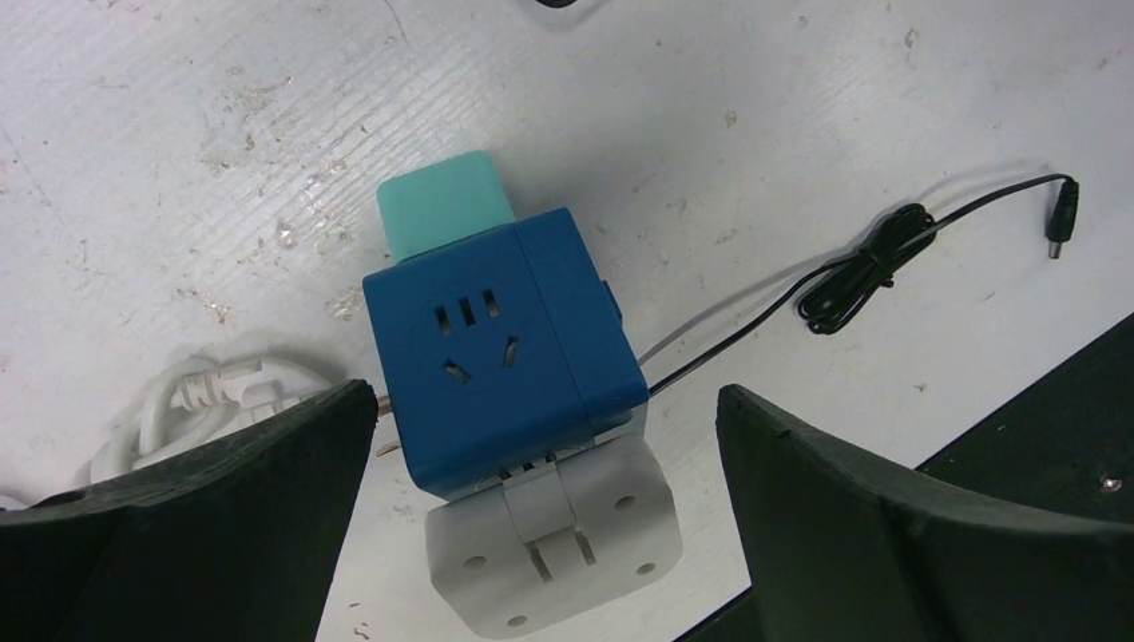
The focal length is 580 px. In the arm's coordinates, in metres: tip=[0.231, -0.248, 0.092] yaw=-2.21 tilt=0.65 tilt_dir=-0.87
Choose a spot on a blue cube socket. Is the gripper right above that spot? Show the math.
Blue cube socket: pixel (502, 353)
Going straight down, the gripper lands at: (544, 393)
Error right in the picture ~ -0.011 m
Error up in the picture ~ 0.013 m
Picture right, in the arm's axes = (cos(yaw), sin(yaw)) = (cos(-2.21), sin(-2.21)) = (-0.597, -0.803)
Picture up, in the arm's axes = (-sin(yaw), cos(yaw)) = (0.803, -0.597)
Move = error right * picture right + error up * picture up = -0.011 * (-0.597, -0.803) + 0.013 * (0.803, -0.597) = (0.017, 0.001) m
Target = tip + move = (0.231, -0.248) + (0.017, 0.001) = (0.248, -0.247) m
Distance to move = sqrt(0.017**2 + 0.001**2) = 0.017 m
Lined up (within 0.02 m)? 0.017 < 0.02, so yes
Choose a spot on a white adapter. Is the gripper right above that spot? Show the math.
White adapter: pixel (555, 528)
Going straight down, the gripper lands at: (544, 393)
Error right in the picture ~ 0.000 m
Error up in the picture ~ -0.031 m
Picture right, in the arm's axes = (cos(yaw), sin(yaw)) = (cos(-2.21), sin(-2.21)) = (-0.597, -0.803)
Picture up, in the arm's axes = (-sin(yaw), cos(yaw)) = (0.803, -0.597)
Move = error right * picture right + error up * picture up = 0.000 * (-0.597, -0.803) + (-0.031) * (0.803, -0.597) = (-0.025, 0.019) m
Target = tip + move = (0.231, -0.248) + (-0.025, 0.019) = (0.206, -0.229) m
Distance to move = sqrt((-0.025)**2 + 0.019**2) = 0.031 m
Lined up (within 0.02 m)? 0.031 >= 0.02, so no
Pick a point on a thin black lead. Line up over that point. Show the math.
Thin black lead: pixel (856, 268)
Going straight down, the gripper lands at: (544, 393)
Error right in the picture ~ 0.138 m
Error up in the picture ~ 0.018 m
Picture right, in the arm's axes = (cos(yaw), sin(yaw)) = (cos(-2.21), sin(-2.21)) = (-0.597, -0.803)
Picture up, in the arm's axes = (-sin(yaw), cos(yaw)) = (0.803, -0.597)
Move = error right * picture right + error up * picture up = 0.138 * (-0.597, -0.803) + 0.018 * (0.803, -0.597) = (-0.068, -0.122) m
Target = tip + move = (0.231, -0.248) + (-0.068, -0.122) = (0.163, -0.370) m
Distance to move = sqrt((-0.068)**2 + (-0.122)**2) = 0.140 m
Lined up before the move (within 0.02 m)? 0.140 >= 0.02, so no
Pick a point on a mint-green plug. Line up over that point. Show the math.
Mint-green plug: pixel (443, 206)
Going straight down, the gripper lands at: (544, 393)
Error right in the picture ~ -0.026 m
Error up in the picture ~ 0.045 m
Picture right, in the arm's axes = (cos(yaw), sin(yaw)) = (cos(-2.21), sin(-2.21)) = (-0.597, -0.803)
Picture up, in the arm's axes = (-sin(yaw), cos(yaw)) = (0.803, -0.597)
Move = error right * picture right + error up * picture up = -0.026 * (-0.597, -0.803) + 0.045 * (0.803, -0.597) = (0.052, -0.006) m
Target = tip + move = (0.231, -0.248) + (0.052, -0.006) = (0.283, -0.254) m
Distance to move = sqrt(0.052**2 + (-0.006)**2) = 0.052 m
Lined up before the move (within 0.02 m)? 0.052 >= 0.02, so no
